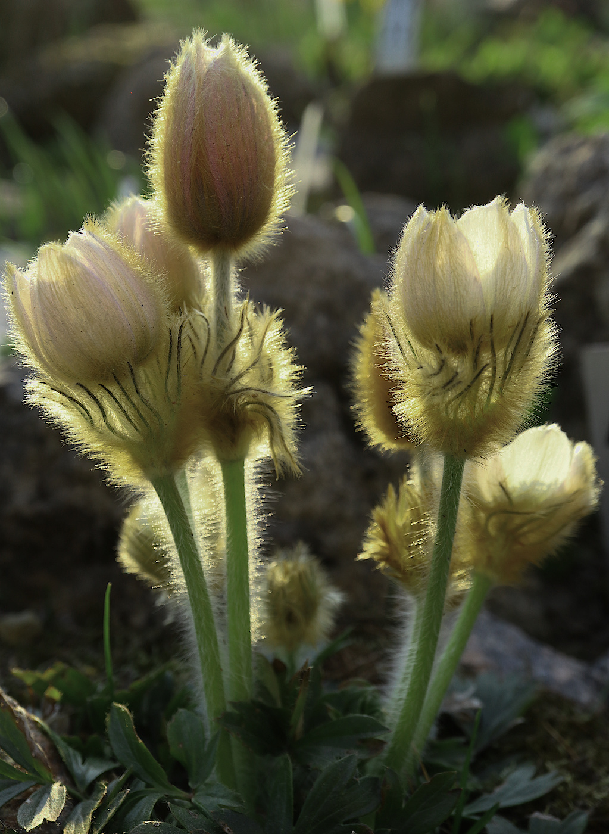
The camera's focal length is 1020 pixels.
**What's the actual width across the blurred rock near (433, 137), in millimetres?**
119 millimetres

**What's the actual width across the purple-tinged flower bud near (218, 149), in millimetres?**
23 millimetres

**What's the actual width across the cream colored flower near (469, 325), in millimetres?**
28 millimetres

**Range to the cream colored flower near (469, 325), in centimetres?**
16.4 centimetres

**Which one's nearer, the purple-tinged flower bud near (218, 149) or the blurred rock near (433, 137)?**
The purple-tinged flower bud

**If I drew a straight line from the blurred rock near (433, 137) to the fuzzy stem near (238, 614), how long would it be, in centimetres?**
59.2 centimetres

